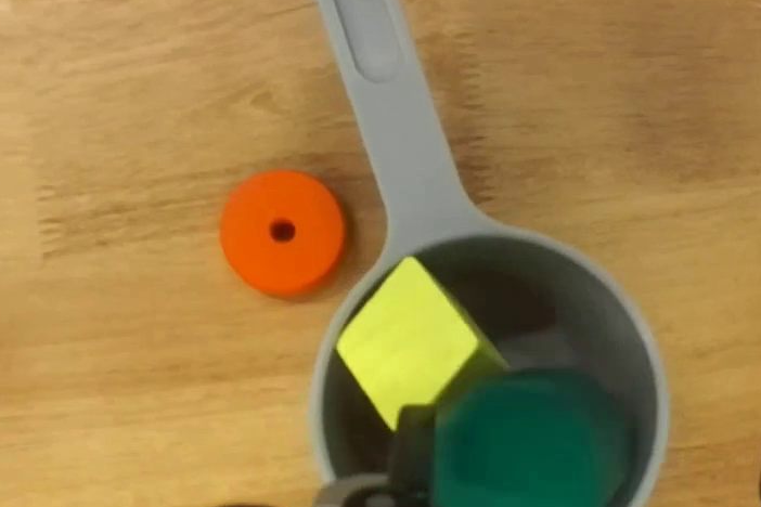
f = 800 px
The direct distance between the yellow block @ (410, 343) and the grey cup @ (614, 335) works out to 61 millimetres.
Between the yellow block @ (410, 343) and the grey cup @ (614, 335), the lens is nearest to the yellow block.
Side to side, the width of the yellow block @ (410, 343) is about 30 millimetres.
The distance between the camera and the green block @ (520, 469) comes out to 179 millimetres.
